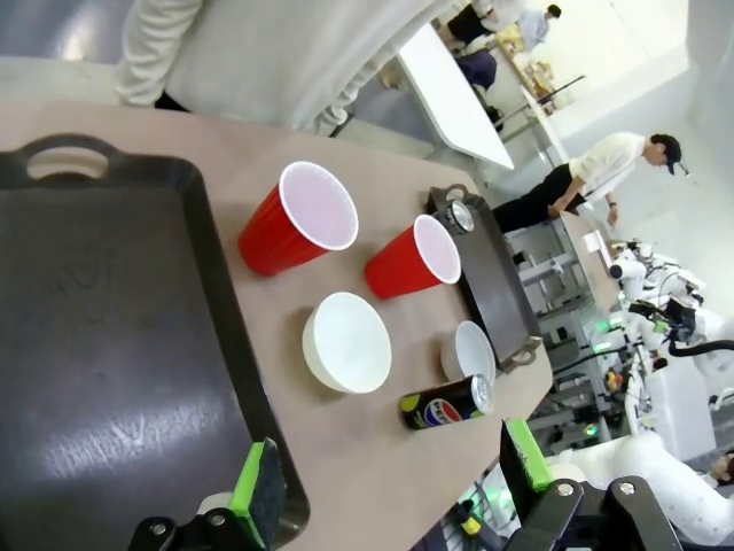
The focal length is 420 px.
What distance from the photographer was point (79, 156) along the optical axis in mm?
325

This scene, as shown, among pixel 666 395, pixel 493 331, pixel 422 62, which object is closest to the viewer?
pixel 493 331

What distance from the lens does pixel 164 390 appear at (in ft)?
1.06

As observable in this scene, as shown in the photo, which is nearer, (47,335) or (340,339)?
(47,335)

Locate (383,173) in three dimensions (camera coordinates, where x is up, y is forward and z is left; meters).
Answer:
(0.198, 0.727, -0.046)

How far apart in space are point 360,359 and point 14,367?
35.3 cm

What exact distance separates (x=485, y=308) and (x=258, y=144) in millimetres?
531

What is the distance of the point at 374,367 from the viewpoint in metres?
0.47

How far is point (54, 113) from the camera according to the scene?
0.32 m

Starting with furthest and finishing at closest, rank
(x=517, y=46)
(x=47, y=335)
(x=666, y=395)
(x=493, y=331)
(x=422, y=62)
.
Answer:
1. (x=517, y=46)
2. (x=666, y=395)
3. (x=422, y=62)
4. (x=493, y=331)
5. (x=47, y=335)

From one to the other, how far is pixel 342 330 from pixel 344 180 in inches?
10.63

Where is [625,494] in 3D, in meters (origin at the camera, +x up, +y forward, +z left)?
(-0.052, 0.078, -0.066)

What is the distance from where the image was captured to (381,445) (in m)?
0.49

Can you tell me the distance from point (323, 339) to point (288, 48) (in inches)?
14.47

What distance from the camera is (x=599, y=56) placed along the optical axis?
3.02 metres

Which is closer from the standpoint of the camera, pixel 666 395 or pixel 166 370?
pixel 166 370

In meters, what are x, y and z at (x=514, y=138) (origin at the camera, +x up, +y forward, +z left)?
(1.450, 3.764, -1.555)

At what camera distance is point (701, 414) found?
2.04m

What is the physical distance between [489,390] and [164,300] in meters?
0.39

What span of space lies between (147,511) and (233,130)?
1.470ft

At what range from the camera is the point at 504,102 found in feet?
12.28

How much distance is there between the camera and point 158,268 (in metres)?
0.36

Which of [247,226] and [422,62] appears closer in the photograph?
[247,226]
